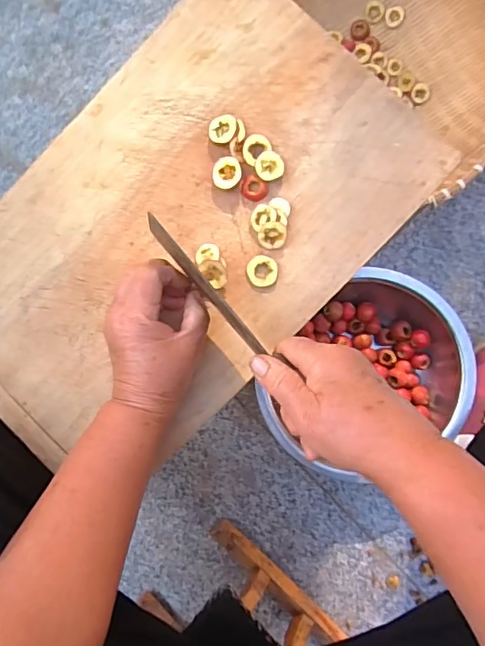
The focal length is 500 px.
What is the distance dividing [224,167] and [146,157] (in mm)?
74

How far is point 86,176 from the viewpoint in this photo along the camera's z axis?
1.505 feet

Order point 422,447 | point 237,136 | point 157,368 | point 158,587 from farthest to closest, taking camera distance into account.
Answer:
point 158,587 → point 237,136 → point 157,368 → point 422,447

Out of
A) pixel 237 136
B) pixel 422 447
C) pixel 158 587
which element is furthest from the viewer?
pixel 158 587

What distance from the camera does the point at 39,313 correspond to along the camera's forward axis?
1.492 feet

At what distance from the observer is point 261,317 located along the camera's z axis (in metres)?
0.451

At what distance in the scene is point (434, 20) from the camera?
2.458 ft

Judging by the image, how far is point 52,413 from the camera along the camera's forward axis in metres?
0.453

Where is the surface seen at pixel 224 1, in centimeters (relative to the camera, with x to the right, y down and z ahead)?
(-1.9, -28.6, 46.2)

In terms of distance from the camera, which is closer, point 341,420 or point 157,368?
point 341,420

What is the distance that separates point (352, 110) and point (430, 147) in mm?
76

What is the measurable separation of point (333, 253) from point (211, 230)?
0.365ft

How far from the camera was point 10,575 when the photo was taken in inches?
12.01

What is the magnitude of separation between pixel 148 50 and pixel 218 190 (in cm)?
14.4

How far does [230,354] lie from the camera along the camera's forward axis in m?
0.454

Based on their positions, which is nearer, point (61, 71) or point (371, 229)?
point (371, 229)

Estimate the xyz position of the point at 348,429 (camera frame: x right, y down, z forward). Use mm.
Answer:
(65, 67, 313)

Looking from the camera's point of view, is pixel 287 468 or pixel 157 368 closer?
pixel 157 368

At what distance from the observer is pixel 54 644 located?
29.1 centimetres

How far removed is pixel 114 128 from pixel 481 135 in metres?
0.517

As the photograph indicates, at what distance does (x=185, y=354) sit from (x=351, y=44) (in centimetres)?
59.8

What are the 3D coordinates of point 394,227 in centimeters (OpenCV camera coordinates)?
(13.1, -8.3, 45.7)

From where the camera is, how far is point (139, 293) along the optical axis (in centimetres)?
39.1
